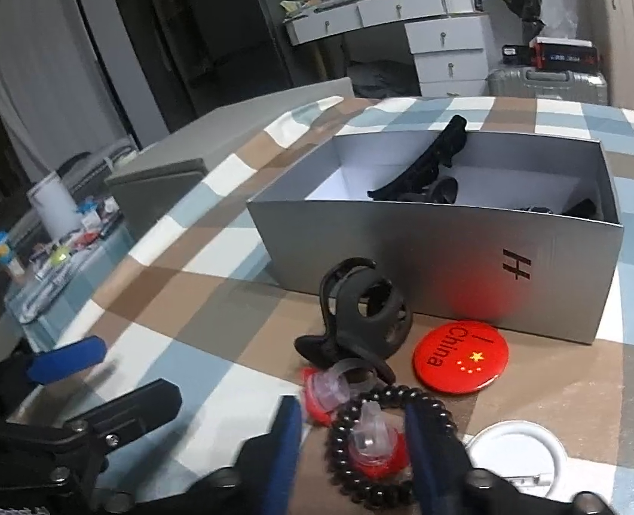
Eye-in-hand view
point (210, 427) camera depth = 6.4 in.
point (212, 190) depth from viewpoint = 16.7 in.
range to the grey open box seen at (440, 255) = 6.0 in.
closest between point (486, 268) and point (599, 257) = Point (599, 257).
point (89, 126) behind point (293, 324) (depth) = 97.4 in.
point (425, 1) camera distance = 49.9 in.
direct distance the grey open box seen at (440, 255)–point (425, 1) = 64.2 in.
